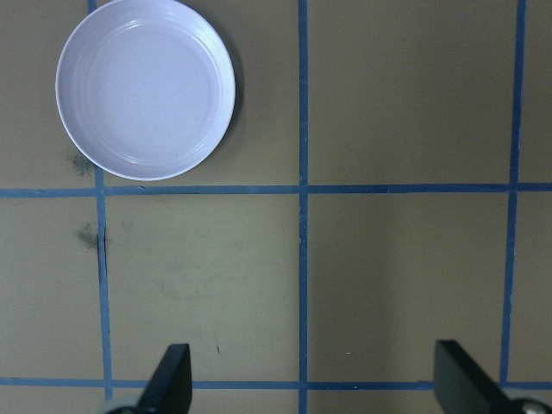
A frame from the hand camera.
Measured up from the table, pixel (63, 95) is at 2.2 cm.
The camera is 46.3 cm above the table.
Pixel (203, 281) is 0.0 cm above the table.
